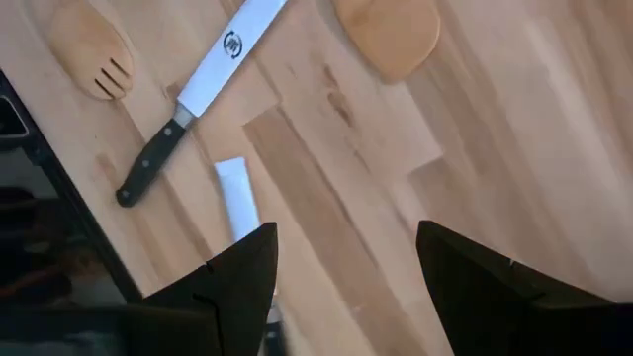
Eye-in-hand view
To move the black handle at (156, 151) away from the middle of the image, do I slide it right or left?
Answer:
left
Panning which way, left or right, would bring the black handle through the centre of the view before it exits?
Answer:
left
